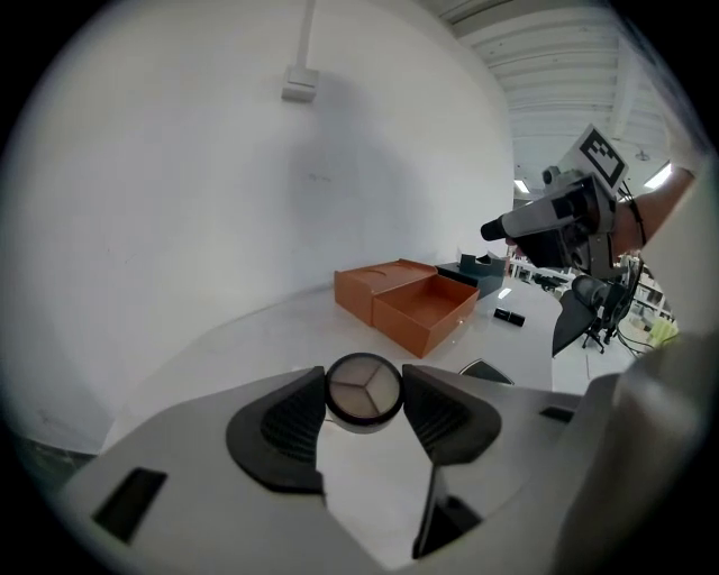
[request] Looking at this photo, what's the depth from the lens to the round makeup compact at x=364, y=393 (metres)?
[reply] 0.082 m
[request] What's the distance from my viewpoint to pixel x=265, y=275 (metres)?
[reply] 0.399 m
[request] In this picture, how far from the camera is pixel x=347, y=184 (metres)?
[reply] 0.439 m
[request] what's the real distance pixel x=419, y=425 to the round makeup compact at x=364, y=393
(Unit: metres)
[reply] 0.033 m
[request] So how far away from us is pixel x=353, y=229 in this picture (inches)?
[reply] 19.4 in
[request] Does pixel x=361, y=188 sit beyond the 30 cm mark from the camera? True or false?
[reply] true
